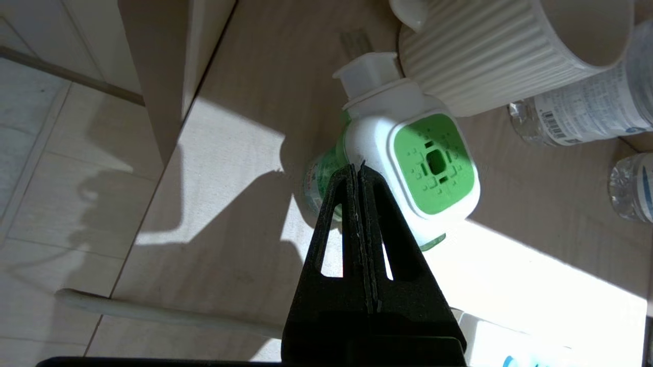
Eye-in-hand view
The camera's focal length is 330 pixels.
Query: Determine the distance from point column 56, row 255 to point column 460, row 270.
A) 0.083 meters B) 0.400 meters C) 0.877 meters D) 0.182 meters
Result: C
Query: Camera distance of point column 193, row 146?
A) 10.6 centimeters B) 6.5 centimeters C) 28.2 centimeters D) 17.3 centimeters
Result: D
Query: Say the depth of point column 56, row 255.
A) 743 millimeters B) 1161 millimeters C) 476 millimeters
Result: A
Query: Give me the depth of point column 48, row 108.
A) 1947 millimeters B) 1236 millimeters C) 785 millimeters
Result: C
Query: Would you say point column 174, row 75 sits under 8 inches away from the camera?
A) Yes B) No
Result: A
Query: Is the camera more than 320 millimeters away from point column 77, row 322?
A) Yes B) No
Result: A
